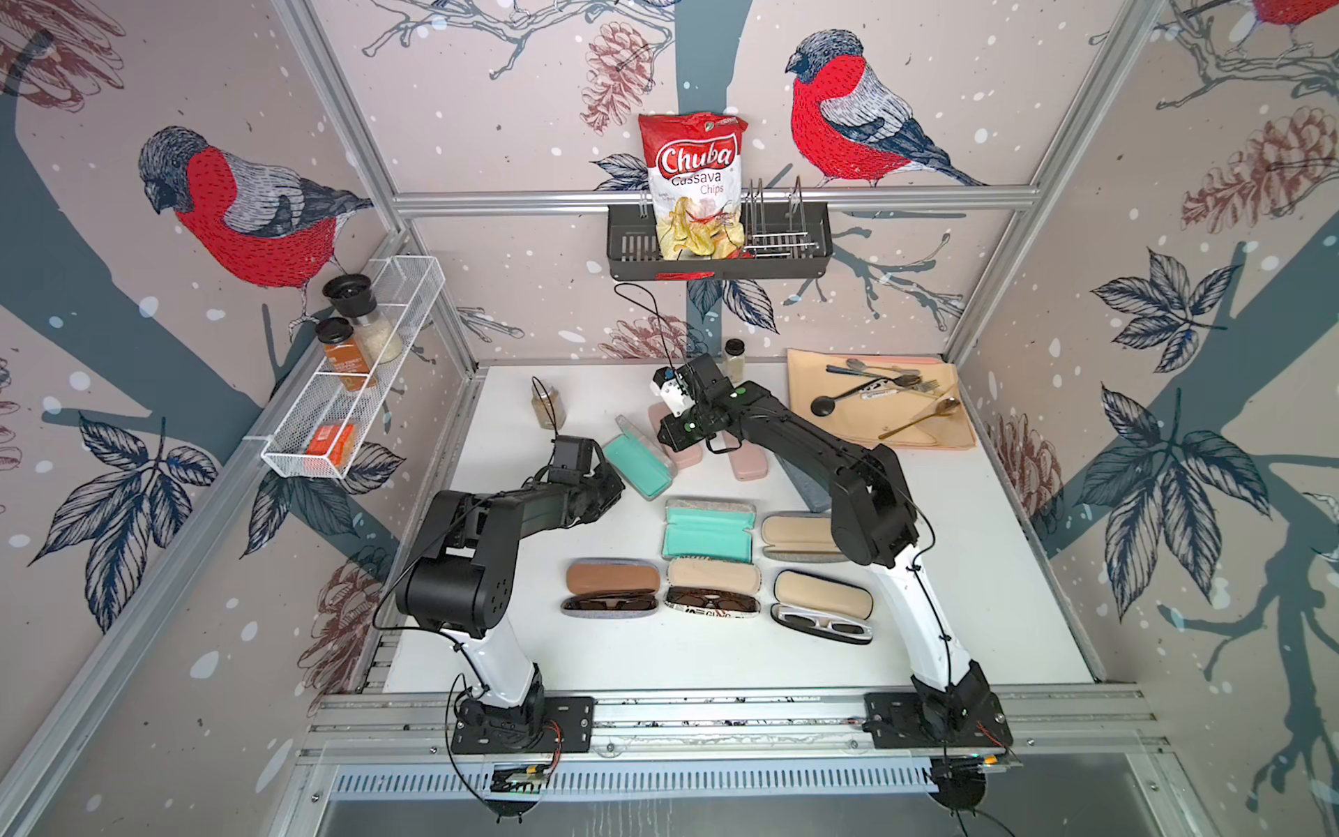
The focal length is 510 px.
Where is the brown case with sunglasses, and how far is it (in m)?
(602, 586), 0.894 m
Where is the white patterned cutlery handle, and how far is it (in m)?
(879, 388), 1.159 m
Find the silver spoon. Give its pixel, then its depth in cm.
(852, 363), 120.9 cm
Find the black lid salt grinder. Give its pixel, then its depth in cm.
(350, 295), 72.8 cm
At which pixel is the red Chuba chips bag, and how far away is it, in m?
(694, 160), 0.830 m
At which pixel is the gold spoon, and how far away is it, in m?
(949, 404), 1.112 m
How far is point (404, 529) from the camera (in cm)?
100.8
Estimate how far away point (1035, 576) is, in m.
0.90
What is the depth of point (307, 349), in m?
0.75
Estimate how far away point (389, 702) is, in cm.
77.9
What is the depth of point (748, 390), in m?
0.76
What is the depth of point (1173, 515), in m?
0.72
